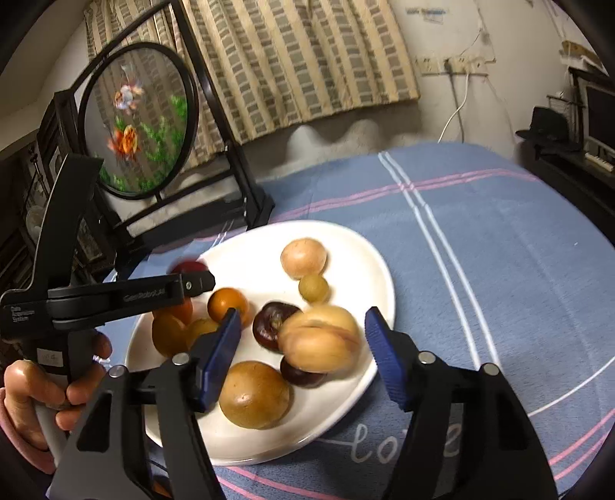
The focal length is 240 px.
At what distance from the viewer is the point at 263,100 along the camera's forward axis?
0.726m

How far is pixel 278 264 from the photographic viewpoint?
0.258 m

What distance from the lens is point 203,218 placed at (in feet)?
1.248

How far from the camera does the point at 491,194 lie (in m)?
0.213

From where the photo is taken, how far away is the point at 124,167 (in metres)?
0.323

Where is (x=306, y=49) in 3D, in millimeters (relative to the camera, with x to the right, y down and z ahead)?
(8, -702, 597)

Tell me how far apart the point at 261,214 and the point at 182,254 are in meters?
0.166

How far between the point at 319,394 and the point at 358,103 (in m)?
0.794

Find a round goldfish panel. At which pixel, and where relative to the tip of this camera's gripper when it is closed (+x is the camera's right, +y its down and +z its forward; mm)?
(138, 123), offset (-279, -250, 151)

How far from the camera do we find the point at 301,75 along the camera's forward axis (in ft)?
2.174

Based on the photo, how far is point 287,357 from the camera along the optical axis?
0.122 m

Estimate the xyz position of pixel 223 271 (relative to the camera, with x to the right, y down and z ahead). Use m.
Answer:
(-0.098, 0.025, 0.274)

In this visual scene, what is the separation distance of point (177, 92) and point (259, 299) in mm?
323

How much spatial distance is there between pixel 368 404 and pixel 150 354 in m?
0.208

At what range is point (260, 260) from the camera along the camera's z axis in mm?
269

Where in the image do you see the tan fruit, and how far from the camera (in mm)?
(319,339), 116 mm

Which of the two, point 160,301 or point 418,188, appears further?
point 418,188

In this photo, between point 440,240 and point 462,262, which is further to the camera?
point 440,240

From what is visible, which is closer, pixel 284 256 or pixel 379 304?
pixel 379 304
